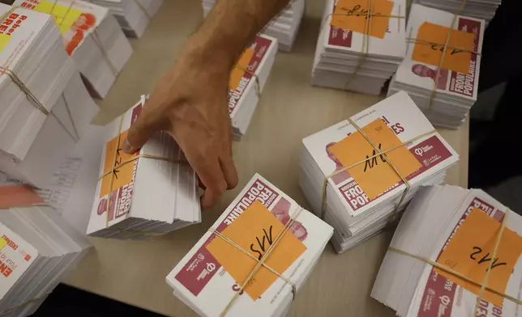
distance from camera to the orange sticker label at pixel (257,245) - 75.1 cm
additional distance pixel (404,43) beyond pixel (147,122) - 13.9 cm
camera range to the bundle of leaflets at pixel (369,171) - 78.8 cm
